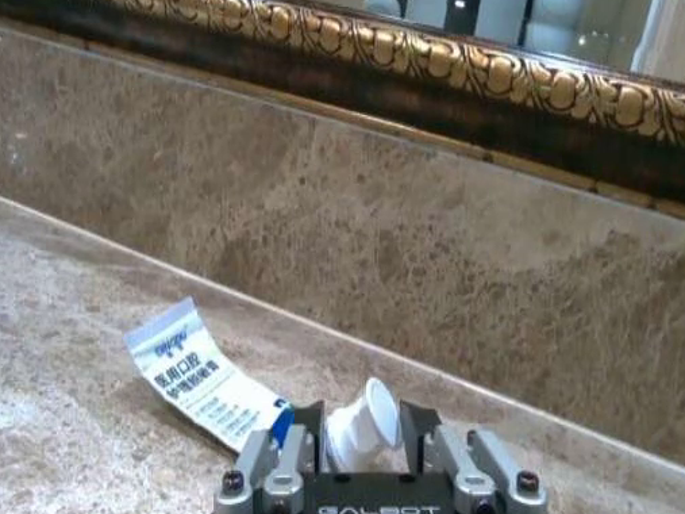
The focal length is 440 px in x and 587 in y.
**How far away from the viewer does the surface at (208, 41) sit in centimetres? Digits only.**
34.9

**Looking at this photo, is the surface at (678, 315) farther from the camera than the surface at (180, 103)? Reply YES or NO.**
NO

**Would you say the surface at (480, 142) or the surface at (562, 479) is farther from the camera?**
surface at (480, 142)

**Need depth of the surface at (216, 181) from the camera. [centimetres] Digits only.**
36.8

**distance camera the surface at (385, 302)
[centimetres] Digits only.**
34.0

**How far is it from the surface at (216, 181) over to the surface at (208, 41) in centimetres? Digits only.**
8.2

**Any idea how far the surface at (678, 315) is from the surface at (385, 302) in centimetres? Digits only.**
19.5

